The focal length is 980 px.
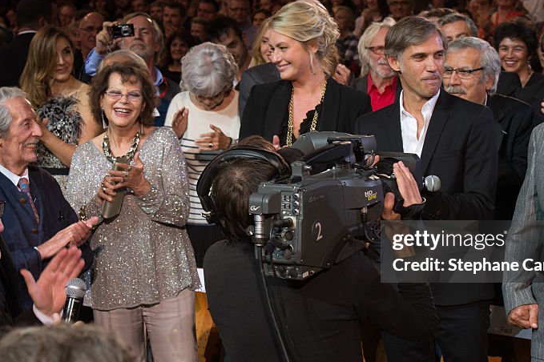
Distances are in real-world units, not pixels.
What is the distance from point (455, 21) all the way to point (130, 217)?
2.40 meters

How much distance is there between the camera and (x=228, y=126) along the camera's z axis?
5121mm

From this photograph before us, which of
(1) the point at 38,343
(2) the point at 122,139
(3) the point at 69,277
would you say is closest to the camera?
(1) the point at 38,343

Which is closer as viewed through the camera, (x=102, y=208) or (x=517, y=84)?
(x=102, y=208)

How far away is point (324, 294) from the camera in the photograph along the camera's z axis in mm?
2521

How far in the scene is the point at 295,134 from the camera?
13.3 feet

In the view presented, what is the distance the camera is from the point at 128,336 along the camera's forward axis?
4.08m

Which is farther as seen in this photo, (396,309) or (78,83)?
(78,83)

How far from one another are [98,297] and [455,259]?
1.49m

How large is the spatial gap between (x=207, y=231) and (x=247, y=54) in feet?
8.10

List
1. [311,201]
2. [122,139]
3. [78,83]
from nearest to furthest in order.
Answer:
[311,201], [122,139], [78,83]

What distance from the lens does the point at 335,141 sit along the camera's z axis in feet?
8.98

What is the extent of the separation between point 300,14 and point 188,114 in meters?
1.29

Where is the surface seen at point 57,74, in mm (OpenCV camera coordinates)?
(-1207, -597, 5542)

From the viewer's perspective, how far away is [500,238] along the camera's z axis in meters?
3.72

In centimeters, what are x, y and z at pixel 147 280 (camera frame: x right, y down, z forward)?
(-51, 41, 403)

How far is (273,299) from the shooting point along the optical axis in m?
2.47

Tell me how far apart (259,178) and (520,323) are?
4.41 feet

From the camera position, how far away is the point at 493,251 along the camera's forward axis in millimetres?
3695

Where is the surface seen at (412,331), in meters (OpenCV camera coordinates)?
(0.38, 0.40, 2.63)

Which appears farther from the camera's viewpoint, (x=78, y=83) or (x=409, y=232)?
(x=78, y=83)

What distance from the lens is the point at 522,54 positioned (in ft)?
19.8

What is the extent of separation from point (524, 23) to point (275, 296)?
162 inches
